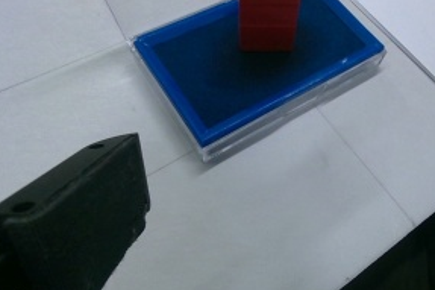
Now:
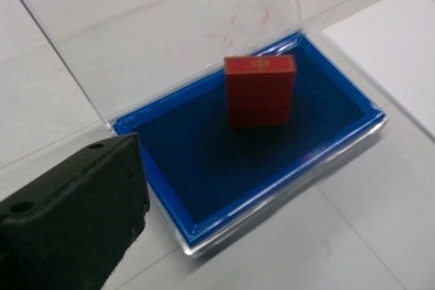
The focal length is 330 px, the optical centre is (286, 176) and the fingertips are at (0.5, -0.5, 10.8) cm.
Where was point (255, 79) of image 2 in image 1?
out of view
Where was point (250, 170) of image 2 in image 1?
[258, 87]
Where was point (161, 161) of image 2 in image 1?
[177, 75]
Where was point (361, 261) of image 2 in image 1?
[355, 174]
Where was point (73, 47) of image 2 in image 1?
out of view
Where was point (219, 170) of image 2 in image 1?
[229, 86]
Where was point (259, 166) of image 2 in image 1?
[266, 84]
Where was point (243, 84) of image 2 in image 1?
[254, 0]
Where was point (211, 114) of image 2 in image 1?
[223, 38]
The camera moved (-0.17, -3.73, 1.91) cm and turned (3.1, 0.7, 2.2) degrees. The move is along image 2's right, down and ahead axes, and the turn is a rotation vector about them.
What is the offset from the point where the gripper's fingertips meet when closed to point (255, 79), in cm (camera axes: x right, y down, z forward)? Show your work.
Same point in image 1: out of view, so can't triangulate
Depth ~ 15.7 cm
Right of the camera = (x - centre x) * depth / focal length = (255 - 286) * 15.7 / 330 = -1.5 cm
Down from the camera = (y - centre y) * depth / focal length = (79 - 176) * 15.7 / 330 = -4.6 cm
Offset = (right, down, depth) - fingertips = (-1.5, -4.6, 15.7) - (0.5, -0.5, 10.8) = (-2.0, -4.1, 4.9) cm
Between the fingers? no
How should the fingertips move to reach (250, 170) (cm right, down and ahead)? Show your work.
Same point in image 1: (258, 87)
Lens distortion: small
Without the rotation = (258, 87) rotated by (-3.1, -0.7, -2.2) degrees = (251, 107)
Disparity in y = 107 - 170 = -63 px
Pixels from centre = 107 - 176 = -69 px
Depth = (focal length * move down - pixels from centre * move ahead) / disparity = (330 * (-3.73) - (-69) * 1.91) / (-63) = (-1230.9 - (-131.79)) / (-63) = -1099.11 / (-63) = 17.4 cm
Right of the camera = (x - centre x) * depth / focal length = (250 - 286) * 17.4 / 330 = -1.9 cm
Down from the camera = (y - centre y) * depth / focal length = (170 - 176) * 17.4 / 330 = -0.3 cm
Offset = (right, down, depth) - fingertips = (-1.9, -0.3, 17.4) - (0.5, -0.5, 10.8) = (-2.4, 0.2, 6.6) cm
Between the fingers? no
